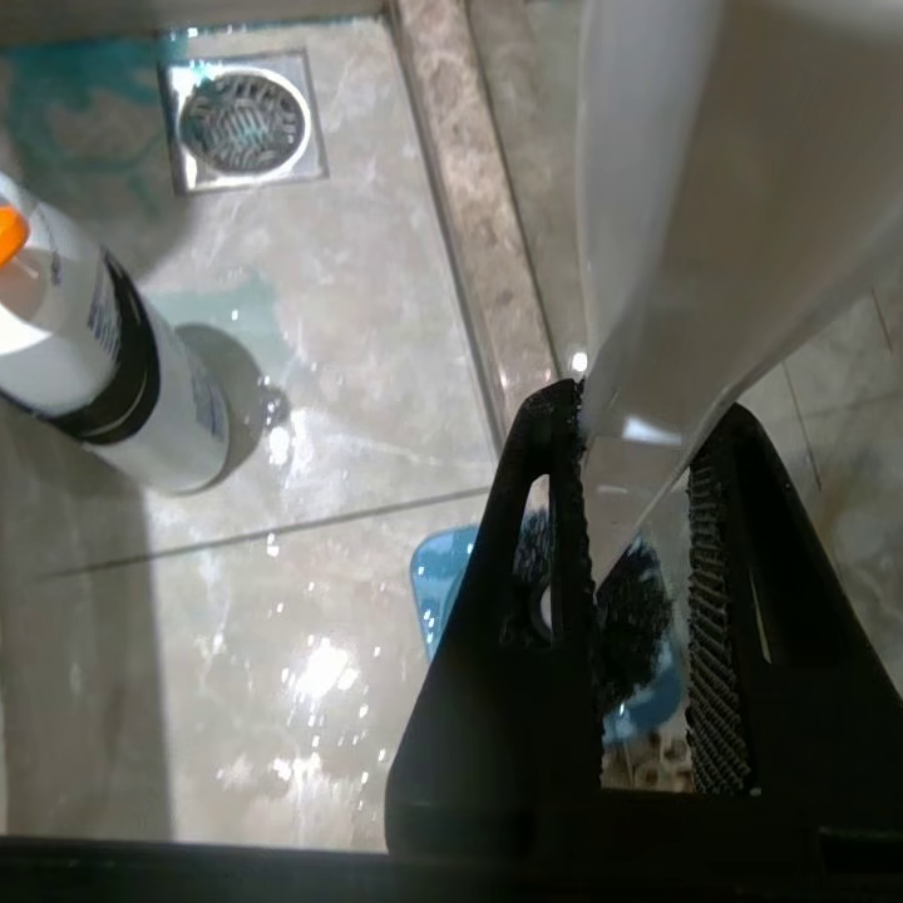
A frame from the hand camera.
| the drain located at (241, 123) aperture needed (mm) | 87 |
